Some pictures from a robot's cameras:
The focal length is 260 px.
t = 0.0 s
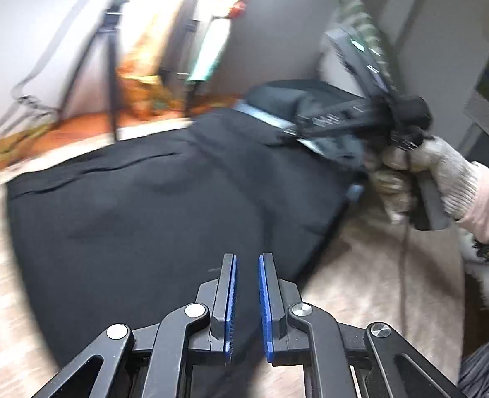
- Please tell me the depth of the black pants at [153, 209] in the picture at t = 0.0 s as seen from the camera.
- It's roughly 212 mm from the lens.
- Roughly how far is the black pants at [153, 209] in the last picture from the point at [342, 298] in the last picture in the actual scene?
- Best guess: 190 mm.
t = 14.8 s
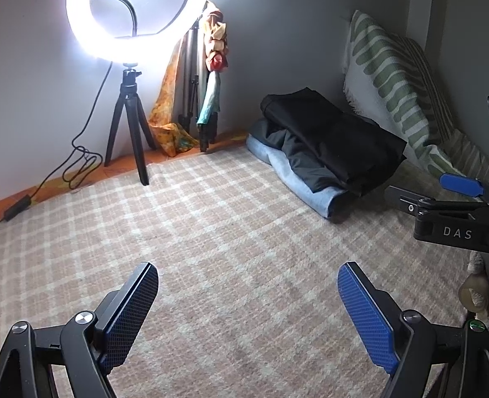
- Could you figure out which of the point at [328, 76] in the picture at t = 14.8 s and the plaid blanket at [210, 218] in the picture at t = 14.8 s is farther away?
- The more distant is the point at [328, 76] in the picture at t = 14.8 s.
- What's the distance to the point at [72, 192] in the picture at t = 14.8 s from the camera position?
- Roughly 361 mm.
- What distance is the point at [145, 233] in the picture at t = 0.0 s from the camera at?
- The depth is 194 mm.
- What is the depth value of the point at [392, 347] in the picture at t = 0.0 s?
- Close to 54 mm.
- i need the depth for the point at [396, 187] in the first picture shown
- 210 mm from the camera.
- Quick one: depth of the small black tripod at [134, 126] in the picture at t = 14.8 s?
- The small black tripod at [134, 126] in the picture at t = 14.8 s sits about 375 mm away.
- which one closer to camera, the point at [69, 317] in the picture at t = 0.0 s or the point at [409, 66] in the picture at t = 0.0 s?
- The point at [69, 317] in the picture at t = 0.0 s is nearer.
